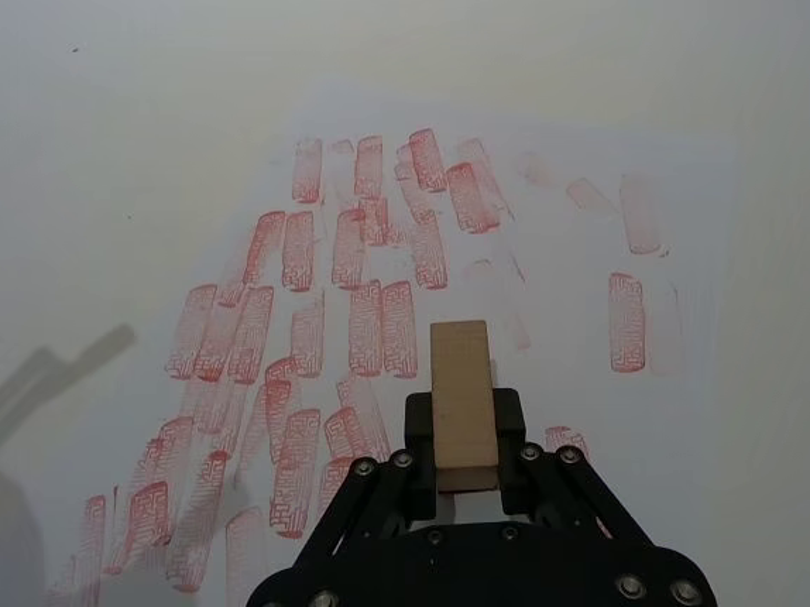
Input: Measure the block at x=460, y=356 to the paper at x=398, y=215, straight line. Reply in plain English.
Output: They're about 72 mm apart.
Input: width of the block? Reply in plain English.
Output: Just about 18 mm.
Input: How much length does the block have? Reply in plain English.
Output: Probably 49 mm.
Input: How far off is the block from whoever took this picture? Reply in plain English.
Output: Somewhere near 169 mm.
